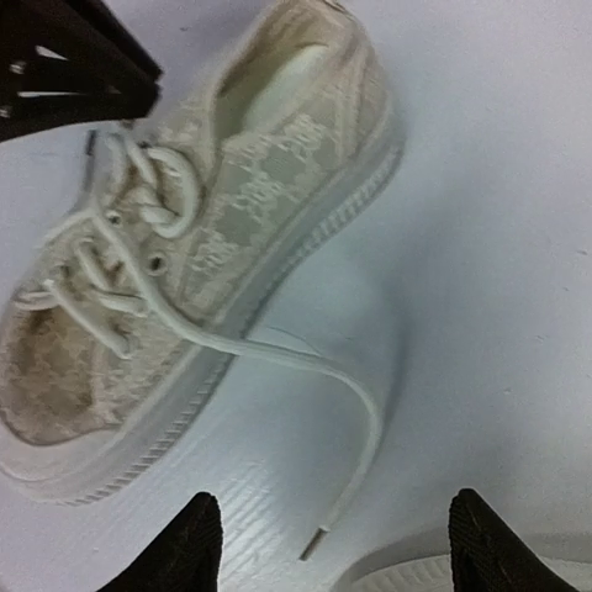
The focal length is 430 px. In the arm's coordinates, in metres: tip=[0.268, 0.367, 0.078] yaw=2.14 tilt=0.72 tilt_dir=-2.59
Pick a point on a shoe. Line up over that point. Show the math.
Shoe: pixel (127, 321)
Spot straight below the gripper: (338, 464)
Gap right in the image ≈ -0.074 m
Gap up in the image ≈ 0.052 m
Image right, in the arm's axes = (cos(yaw), sin(yaw)) = (cos(2.14), sin(2.14)) = (-0.539, 0.842)
Image up, in the arm's axes = (-sin(yaw), cos(yaw)) = (-0.842, -0.539)
Move = gap right · image right + gap up · image up = -0.074 · (-0.539, 0.842) + 0.052 · (-0.842, -0.539) = (-0.004, -0.090) m
New position = tip + move = (0.268, 0.367) + (-0.004, -0.090) = (0.264, 0.277) m
Distance to move = √((-0.004)² + (-0.090)²) = 0.090 m
Lined up to begin with (within 0.02 m)? 0.090 ≥ 0.02, so no
